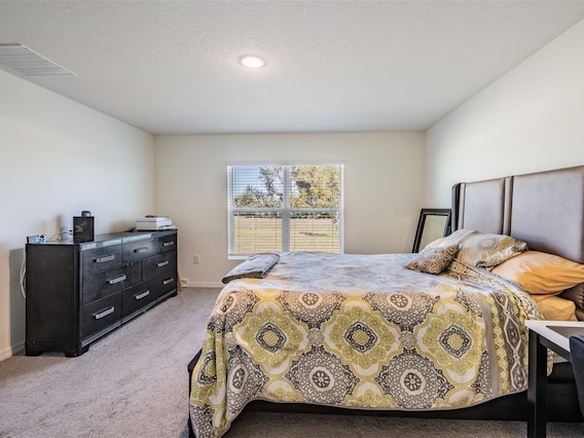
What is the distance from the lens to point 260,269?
77.5 inches

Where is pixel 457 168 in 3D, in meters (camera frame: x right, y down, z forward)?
(1.86, -0.57, 3.06)

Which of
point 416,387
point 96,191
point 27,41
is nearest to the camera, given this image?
point 416,387

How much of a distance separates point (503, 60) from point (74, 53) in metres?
3.13

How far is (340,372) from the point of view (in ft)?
4.71

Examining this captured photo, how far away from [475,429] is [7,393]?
2.90 metres

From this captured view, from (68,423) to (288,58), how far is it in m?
2.66

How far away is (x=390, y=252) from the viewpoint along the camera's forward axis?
4072mm

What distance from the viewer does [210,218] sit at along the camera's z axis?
14.4ft

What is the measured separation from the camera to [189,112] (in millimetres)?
3314

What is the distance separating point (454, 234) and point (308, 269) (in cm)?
130

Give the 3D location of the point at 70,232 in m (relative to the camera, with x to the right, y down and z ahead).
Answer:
(-2.12, 0.13, 2.81)

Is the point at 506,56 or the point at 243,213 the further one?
the point at 243,213

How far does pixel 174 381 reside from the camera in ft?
6.59

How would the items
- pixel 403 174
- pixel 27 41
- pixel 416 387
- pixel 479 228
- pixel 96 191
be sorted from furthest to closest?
pixel 403 174
pixel 96 191
pixel 479 228
pixel 27 41
pixel 416 387

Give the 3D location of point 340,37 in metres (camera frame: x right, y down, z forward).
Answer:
(0.32, -1.16, 1.79)

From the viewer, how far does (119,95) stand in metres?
2.84

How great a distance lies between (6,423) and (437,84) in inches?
151

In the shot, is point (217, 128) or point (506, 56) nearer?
point (506, 56)

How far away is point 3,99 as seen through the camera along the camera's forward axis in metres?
2.41

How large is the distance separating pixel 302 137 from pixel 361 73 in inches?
76.6

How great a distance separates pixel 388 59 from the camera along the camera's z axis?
2.03 metres

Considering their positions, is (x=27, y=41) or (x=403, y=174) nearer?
(x=27, y=41)
